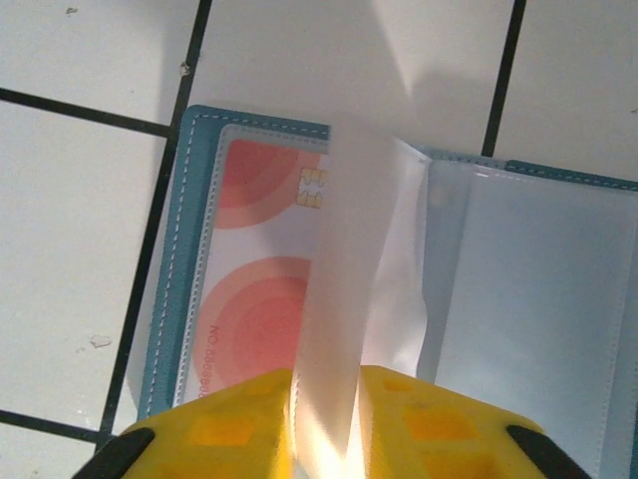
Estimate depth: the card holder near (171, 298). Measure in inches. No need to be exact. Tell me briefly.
Approximately 5 in.
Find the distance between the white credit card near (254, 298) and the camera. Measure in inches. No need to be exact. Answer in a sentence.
It's roughly 5 in from the lens.
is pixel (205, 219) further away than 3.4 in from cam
yes
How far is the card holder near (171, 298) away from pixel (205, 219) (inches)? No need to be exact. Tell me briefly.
Roughly 1 in in a straight line.
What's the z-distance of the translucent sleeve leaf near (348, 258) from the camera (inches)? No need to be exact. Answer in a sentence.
It's 5 in away.
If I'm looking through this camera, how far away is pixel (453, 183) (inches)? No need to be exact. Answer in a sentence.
Pixel (453, 183) sits about 5 in away.
